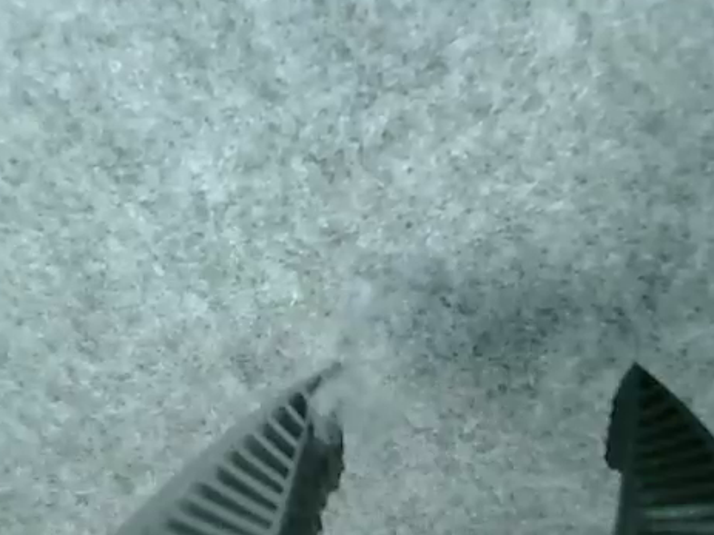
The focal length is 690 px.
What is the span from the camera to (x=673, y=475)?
9.2 cm

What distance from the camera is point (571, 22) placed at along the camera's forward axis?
0.117 meters

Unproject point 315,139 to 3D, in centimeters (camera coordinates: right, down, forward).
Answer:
(-0.8, -2.4, 13.1)

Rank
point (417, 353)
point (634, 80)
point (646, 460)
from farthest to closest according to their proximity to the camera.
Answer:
point (417, 353) > point (634, 80) > point (646, 460)

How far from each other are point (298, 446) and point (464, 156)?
0.062 m

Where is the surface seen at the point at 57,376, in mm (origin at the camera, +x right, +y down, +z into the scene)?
(-67, 25, 161)

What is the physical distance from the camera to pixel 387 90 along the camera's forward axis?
12.5 centimetres

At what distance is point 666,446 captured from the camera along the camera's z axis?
0.322ft

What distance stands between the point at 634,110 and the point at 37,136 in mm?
109

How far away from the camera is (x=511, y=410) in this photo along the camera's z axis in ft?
0.517

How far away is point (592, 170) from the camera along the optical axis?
128 millimetres

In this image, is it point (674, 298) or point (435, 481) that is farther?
point (435, 481)

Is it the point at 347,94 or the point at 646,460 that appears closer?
the point at 646,460

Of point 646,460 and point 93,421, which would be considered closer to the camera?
point 646,460

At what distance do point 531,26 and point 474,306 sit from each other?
0.056m

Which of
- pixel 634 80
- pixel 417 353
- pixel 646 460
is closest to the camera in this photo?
pixel 646 460

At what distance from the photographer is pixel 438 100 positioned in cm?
12.5

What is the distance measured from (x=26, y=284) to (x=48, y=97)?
0.042 metres

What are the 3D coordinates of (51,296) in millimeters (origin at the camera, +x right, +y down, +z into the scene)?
(-64, 6, 151)

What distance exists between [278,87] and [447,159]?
0.110ft

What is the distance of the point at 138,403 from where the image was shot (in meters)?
0.163

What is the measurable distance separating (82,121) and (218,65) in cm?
2.8

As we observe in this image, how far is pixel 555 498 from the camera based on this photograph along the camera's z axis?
0.555 feet
